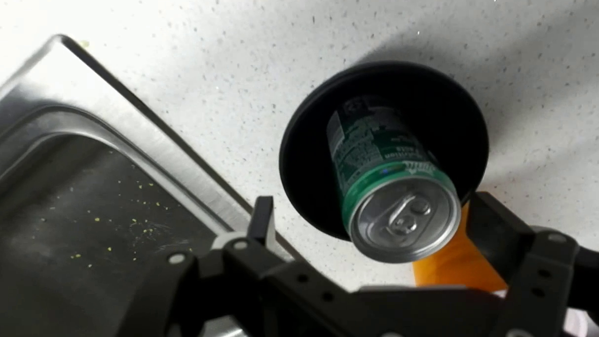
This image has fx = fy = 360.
In the depth comparison of the black bowl near 305,167 and the green can near 379,147, the closer one is the green can.
The direct distance between point 18,8 and point 125,115 works out to eighty-seven millimetres.
Relative to the camera, point 18,8 sits at a depth of two hundred thirty-one millimetres.
The depth of point 372,121 is two hundred six millimetres.
